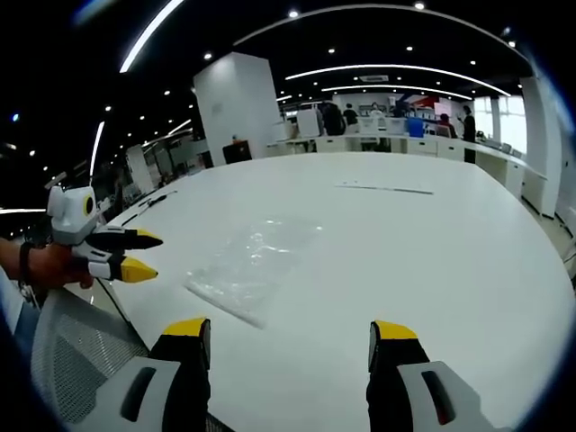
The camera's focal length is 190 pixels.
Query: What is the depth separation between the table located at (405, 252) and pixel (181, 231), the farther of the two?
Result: 221 millimeters
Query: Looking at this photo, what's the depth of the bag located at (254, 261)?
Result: 311 millimeters
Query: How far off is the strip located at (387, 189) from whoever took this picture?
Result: 471 millimeters
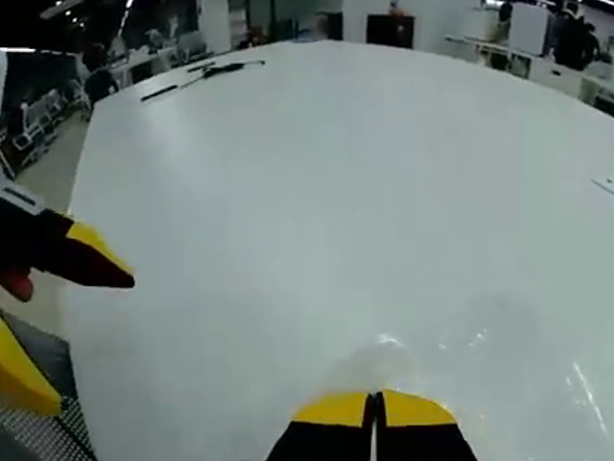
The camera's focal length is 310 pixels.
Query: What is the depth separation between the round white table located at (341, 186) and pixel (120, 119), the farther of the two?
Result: 353 millimeters
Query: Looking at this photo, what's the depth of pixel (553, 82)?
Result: 1408 millimeters
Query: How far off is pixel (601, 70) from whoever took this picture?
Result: 1201 millimeters
